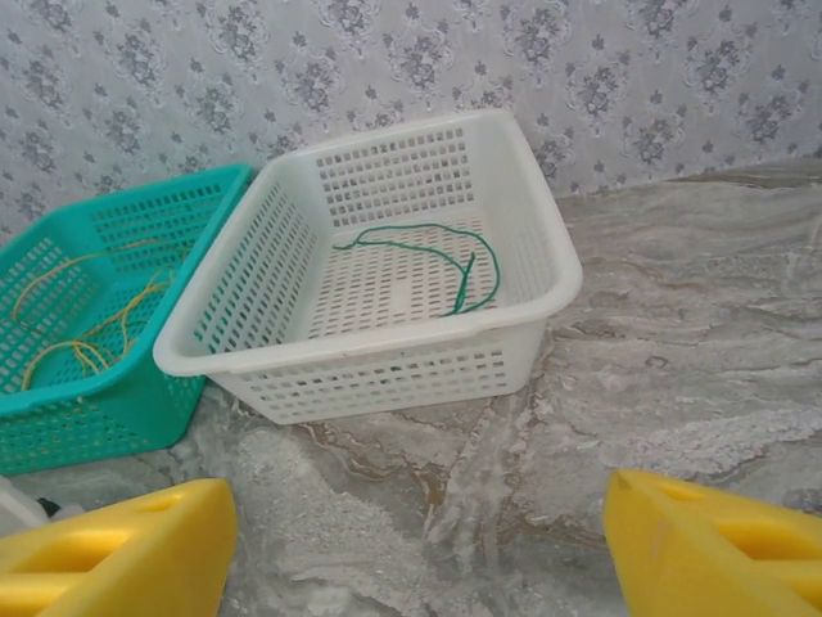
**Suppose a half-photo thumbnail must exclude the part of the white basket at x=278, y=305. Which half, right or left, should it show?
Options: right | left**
right

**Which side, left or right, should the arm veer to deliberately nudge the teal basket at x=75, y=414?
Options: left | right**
left

